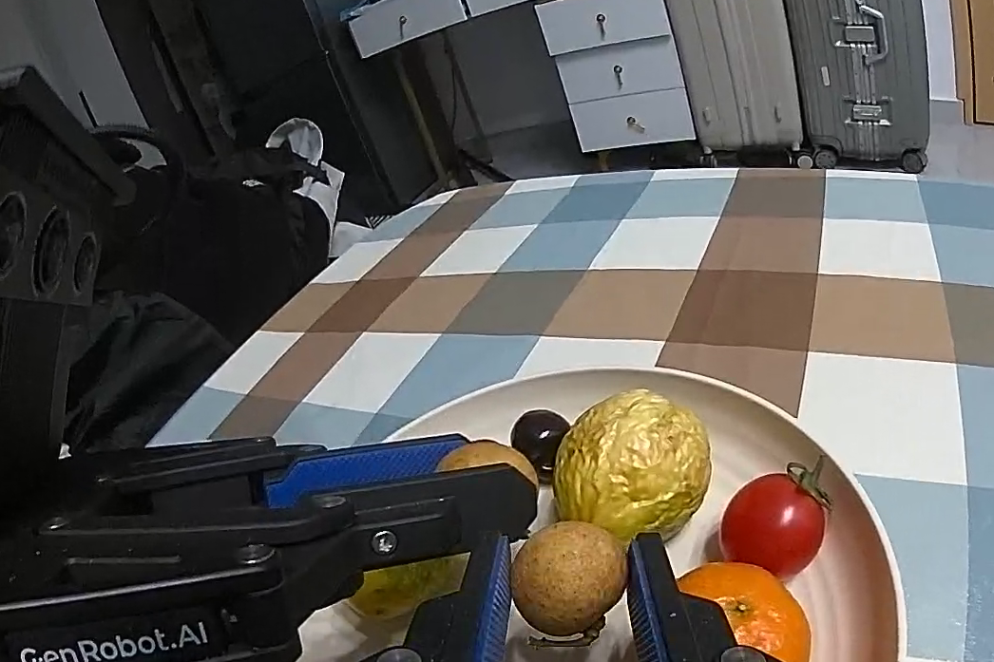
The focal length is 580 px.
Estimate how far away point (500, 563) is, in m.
0.11
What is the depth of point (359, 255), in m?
0.47
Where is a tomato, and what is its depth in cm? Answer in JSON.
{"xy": [774, 523], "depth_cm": 14.3}
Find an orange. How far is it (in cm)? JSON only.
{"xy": [768, 622], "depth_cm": 11.7}
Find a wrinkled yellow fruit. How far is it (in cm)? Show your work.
Location: (636, 463)
Edges: (564, 439), (706, 492)
Span in the image = √((706 - 564)² + (492 - 439)²) = 152 px
Real span ≈ 4.3 cm
Depth = focal length × real span / span in the image = 580 × 4.3 / 152 = 16.4 cm
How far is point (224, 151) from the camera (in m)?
2.04
